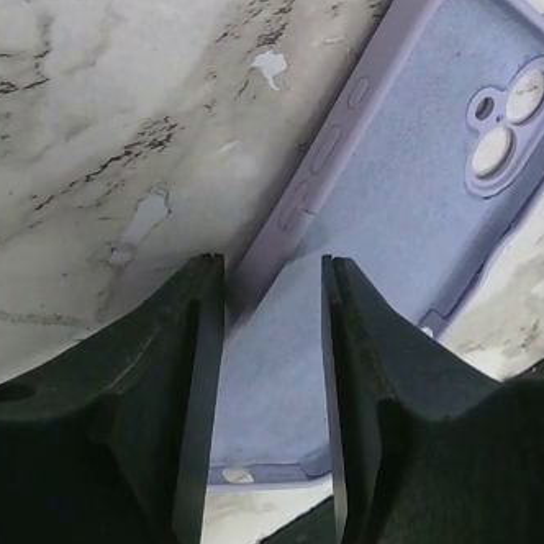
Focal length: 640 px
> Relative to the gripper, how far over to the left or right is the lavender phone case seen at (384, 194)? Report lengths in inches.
About 1.1 in right.
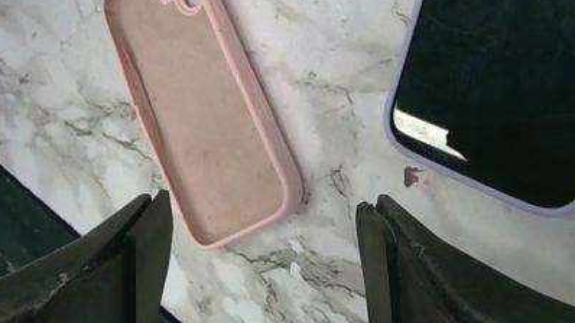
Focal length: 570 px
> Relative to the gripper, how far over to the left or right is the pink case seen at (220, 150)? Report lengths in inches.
About 1.1 in left.
